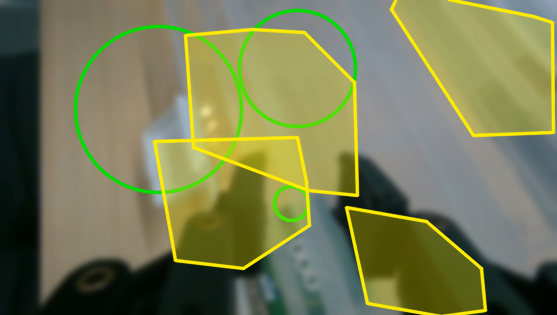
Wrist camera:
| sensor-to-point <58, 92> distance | 28.0 cm. |
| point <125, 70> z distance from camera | 31.8 cm. |
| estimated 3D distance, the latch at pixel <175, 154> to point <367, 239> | 16.5 cm. |
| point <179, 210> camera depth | 26.6 cm. |
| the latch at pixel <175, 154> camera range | 20.6 cm. |
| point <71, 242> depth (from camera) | 22.5 cm. |
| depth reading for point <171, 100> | 31.9 cm. |
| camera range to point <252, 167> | 9.3 cm. |
